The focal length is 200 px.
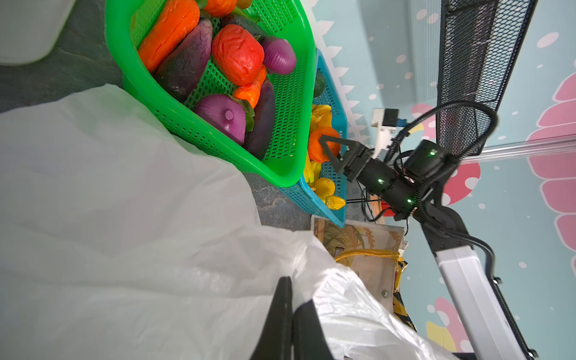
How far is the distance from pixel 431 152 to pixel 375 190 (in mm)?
108

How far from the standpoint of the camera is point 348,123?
71.7 cm

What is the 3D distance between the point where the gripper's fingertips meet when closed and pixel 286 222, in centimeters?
38.6

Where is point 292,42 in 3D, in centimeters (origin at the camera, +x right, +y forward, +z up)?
(0.3, 44.8, 27.4)

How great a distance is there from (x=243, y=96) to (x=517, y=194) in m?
0.915

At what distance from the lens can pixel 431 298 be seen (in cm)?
66.6

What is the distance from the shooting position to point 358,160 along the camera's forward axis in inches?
14.66

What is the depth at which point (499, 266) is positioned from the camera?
2.032 feet

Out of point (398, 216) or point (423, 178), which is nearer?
point (423, 178)

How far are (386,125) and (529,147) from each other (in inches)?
27.69

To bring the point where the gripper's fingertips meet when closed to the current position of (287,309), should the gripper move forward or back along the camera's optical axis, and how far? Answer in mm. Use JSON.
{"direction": "back", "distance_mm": 23}

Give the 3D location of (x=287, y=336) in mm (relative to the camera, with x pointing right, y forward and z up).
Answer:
(-1, 63, -47)

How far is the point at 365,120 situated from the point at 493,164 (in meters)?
0.499

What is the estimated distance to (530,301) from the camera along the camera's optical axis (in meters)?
0.563

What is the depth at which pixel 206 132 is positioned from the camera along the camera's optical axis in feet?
0.628

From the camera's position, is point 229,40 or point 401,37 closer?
point 229,40

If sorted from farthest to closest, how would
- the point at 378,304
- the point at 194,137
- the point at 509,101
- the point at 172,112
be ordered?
the point at 509,101, the point at 194,137, the point at 172,112, the point at 378,304

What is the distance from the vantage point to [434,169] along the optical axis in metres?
0.335

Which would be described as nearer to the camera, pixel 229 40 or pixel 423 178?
pixel 229 40

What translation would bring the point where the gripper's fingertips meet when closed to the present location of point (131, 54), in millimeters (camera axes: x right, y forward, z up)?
(-116, 53, 132)

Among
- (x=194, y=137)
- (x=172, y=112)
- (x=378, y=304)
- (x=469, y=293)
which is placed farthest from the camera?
(x=469, y=293)

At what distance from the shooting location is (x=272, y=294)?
145mm

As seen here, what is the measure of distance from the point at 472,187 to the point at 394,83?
501 mm

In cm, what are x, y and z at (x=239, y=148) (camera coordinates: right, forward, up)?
(-5.7, 22.1, 2.7)

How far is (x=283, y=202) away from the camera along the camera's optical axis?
0.474 m

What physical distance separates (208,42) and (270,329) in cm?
31.9

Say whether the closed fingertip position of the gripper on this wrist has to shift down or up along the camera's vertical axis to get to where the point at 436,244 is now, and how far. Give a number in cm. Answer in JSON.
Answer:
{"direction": "down", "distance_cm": 5.6}
